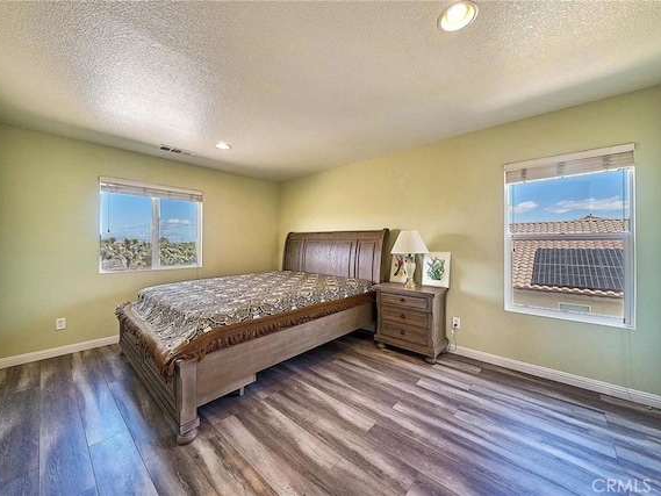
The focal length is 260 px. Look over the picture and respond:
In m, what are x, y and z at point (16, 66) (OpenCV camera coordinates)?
(-2.12, -1.23, 1.80)

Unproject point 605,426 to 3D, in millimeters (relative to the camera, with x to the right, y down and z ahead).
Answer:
(1866, 1210, 1682)

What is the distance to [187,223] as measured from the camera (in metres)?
3.90

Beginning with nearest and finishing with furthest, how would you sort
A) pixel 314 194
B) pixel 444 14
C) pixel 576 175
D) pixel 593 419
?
pixel 444 14
pixel 593 419
pixel 576 175
pixel 314 194

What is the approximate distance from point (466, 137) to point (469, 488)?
117 inches

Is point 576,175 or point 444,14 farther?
point 576,175

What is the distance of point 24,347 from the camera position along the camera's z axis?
9.00ft

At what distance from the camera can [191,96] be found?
213cm

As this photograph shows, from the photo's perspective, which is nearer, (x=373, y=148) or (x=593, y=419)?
(x=593, y=419)

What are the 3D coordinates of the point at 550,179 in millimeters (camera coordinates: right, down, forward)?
(2052, -639, 2333)

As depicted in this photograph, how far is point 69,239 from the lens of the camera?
298cm

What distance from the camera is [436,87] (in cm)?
197

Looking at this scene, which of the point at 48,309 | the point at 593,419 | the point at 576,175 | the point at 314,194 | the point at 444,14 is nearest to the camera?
the point at 444,14

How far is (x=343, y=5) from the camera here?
1302mm

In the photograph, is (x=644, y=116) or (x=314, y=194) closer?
(x=644, y=116)

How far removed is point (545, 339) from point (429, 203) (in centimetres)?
176

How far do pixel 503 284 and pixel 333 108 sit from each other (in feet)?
7.77

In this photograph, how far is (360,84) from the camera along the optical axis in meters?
1.94

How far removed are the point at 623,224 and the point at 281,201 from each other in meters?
4.56

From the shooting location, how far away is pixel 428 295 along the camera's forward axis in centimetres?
264

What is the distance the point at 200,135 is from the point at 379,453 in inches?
130

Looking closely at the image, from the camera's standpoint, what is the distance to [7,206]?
2.66 m

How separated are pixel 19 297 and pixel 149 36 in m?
3.01
